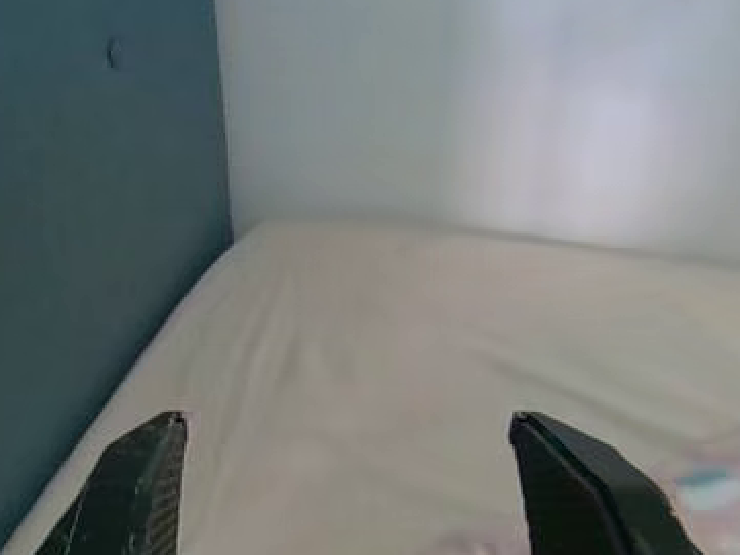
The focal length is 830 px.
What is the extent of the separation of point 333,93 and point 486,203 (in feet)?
0.664

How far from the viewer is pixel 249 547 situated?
1.844 ft

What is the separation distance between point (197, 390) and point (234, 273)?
7.04 inches

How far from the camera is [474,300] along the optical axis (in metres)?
0.829

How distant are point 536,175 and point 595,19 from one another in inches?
6.22

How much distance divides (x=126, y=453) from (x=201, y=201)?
2.663 ft

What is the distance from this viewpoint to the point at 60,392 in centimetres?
65.3

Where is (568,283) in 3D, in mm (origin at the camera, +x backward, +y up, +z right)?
(-859, -7, 194)

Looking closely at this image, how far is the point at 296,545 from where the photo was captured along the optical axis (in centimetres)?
56.5

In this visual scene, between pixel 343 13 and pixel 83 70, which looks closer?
pixel 83 70

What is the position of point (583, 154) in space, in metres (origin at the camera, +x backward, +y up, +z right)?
(-0.888, 0.123, 0.212)

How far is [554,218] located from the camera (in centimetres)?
92.1

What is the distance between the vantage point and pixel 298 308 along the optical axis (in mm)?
813

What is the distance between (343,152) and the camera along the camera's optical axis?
0.930 metres

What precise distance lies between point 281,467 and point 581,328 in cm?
32.5

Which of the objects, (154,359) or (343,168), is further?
(343,168)

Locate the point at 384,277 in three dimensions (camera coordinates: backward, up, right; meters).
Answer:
(-0.858, -0.001, 0.013)

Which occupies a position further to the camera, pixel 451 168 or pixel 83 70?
pixel 451 168

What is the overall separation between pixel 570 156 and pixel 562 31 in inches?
4.86

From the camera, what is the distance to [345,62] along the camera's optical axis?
0.886 meters

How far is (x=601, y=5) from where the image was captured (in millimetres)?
829
